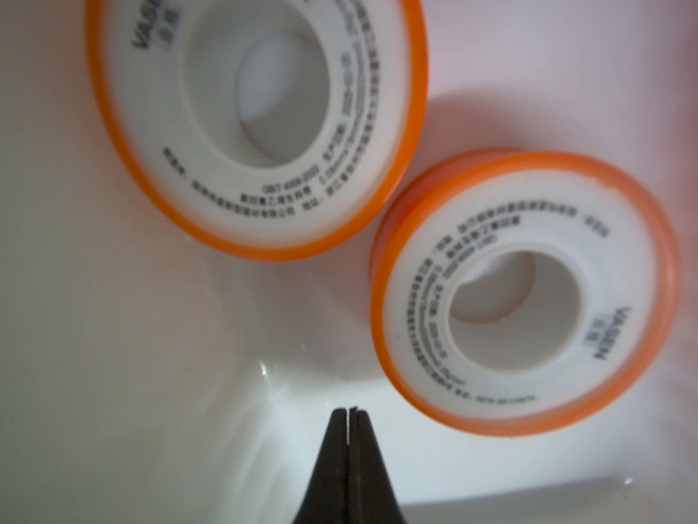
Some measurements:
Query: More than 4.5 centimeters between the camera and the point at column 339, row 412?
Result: yes
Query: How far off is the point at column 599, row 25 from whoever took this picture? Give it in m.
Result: 0.07 meters
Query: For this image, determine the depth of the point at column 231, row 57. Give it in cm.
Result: 7 centimeters
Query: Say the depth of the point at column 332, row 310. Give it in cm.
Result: 10 centimeters
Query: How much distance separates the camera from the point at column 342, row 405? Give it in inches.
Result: 5 inches
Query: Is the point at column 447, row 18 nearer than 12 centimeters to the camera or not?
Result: yes
